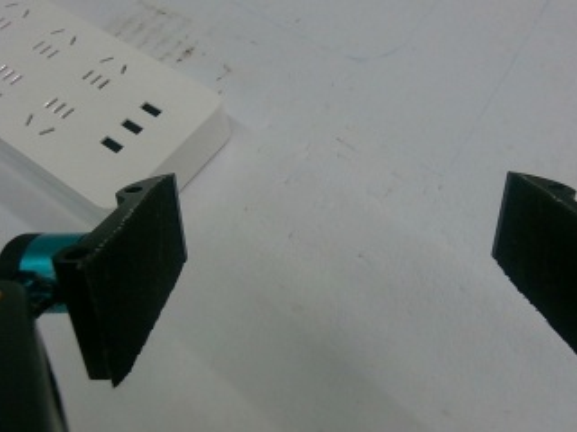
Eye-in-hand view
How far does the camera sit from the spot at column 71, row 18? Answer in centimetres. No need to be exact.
Approx. 25 centimetres

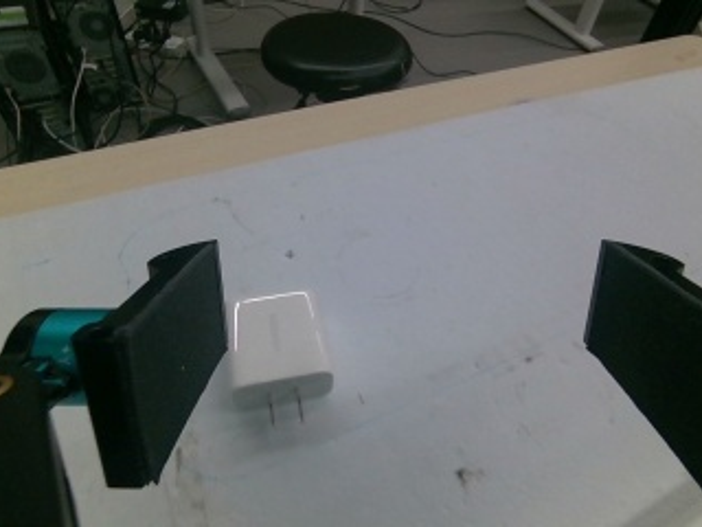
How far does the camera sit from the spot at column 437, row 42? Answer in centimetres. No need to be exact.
Approx. 193 centimetres

